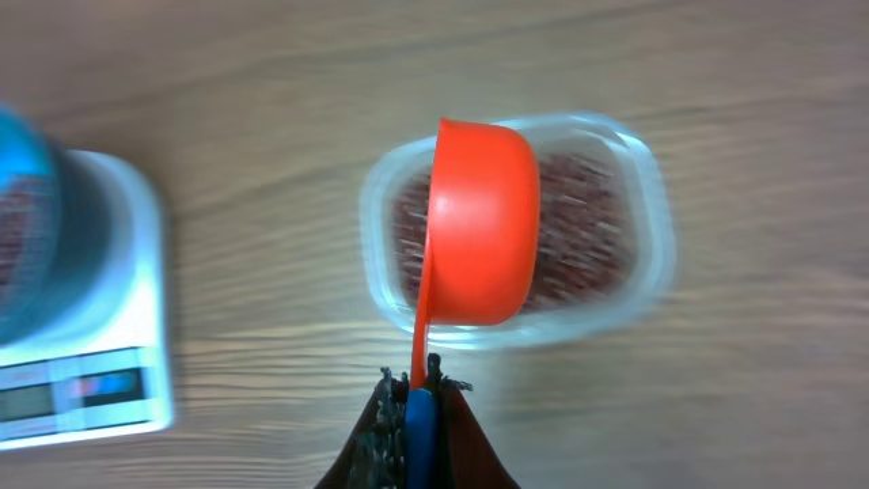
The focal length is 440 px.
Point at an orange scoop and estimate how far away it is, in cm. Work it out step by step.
Position in the image: (484, 194)
Edges: (425, 253), (533, 265)
Size in pixels = √((533 - 425)² + (265 - 253)²) = 109 px
Physical size ≈ 2.7 cm
Distance from the camera = focal length · physical size / size in pixels = 440 · 2.7 / 109 = 10.9 cm
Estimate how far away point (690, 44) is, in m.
0.31
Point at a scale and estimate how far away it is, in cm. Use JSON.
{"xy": [86, 379], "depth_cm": 32.3}
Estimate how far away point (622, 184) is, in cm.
25.1
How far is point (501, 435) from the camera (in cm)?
29.0
